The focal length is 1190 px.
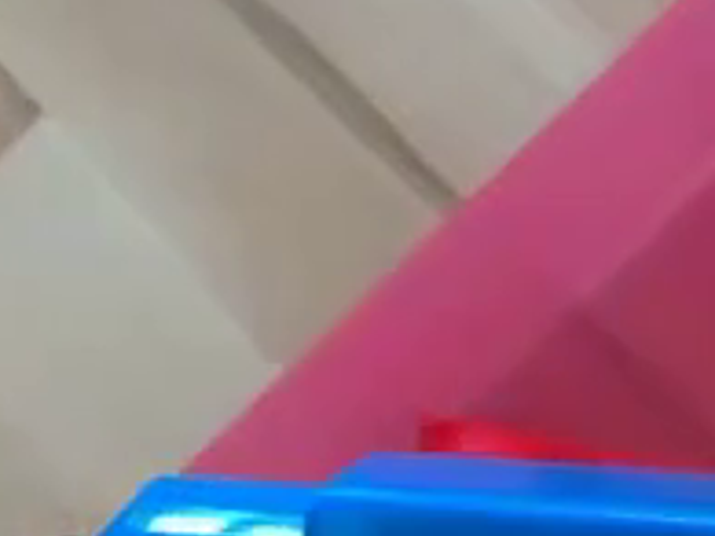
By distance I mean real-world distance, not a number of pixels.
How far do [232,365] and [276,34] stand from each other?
71 mm

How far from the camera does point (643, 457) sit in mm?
223

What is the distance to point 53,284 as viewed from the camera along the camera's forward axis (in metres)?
0.26

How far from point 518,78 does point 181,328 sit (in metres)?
0.09

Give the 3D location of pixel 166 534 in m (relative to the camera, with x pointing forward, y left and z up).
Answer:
(0.094, 0.015, -0.021)

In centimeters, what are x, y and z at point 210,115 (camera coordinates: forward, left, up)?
(25.9, 3.2, 3.2)

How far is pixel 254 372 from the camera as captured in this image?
0.797 ft

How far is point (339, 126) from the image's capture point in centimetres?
25.2

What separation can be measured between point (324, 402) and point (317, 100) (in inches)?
2.50

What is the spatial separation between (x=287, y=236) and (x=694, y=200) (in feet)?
0.26

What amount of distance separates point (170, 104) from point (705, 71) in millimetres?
110

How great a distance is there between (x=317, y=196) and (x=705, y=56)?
0.264 feet

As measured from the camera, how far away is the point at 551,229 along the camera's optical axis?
9.35 inches

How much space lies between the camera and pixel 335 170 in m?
0.25

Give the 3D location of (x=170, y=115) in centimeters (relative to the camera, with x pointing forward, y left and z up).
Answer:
(26.1, 4.1, 3.2)

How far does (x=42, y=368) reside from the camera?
253mm

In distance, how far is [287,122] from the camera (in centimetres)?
25.5

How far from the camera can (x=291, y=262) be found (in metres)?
0.25
